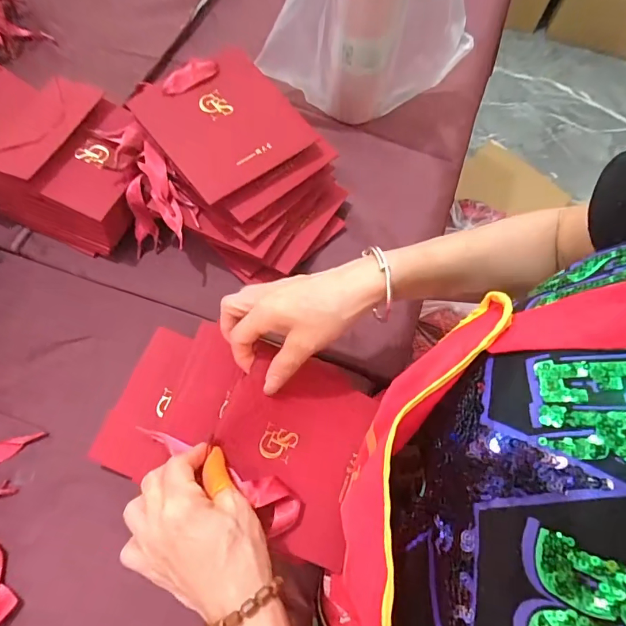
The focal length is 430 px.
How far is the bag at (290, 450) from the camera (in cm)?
35.2
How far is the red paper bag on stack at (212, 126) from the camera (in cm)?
42.5
